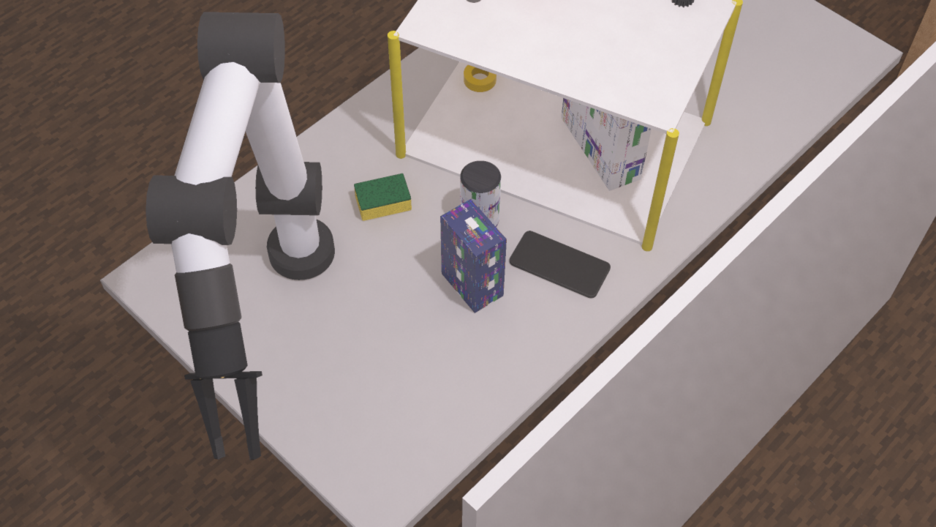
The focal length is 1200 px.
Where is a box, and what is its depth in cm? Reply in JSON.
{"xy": [472, 255], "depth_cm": 179.2}
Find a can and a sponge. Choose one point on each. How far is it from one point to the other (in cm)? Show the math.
Can: pixel (482, 187), depth ≈ 190.4 cm
Sponge: pixel (382, 197), depth ≈ 200.1 cm
Offset in the image plane ≈ 16.6 cm
Depth offset = 200.1 - 190.4 = 9.7 cm
Straight-line distance = sqrt(offset in the image plane^2 + depth offset^2) = sqrt(16.6^2 + 9.7^2) = 19.2 cm
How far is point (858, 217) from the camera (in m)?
1.816
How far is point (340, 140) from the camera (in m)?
2.116
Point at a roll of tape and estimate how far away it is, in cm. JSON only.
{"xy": [478, 83], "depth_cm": 215.9}
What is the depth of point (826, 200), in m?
1.572
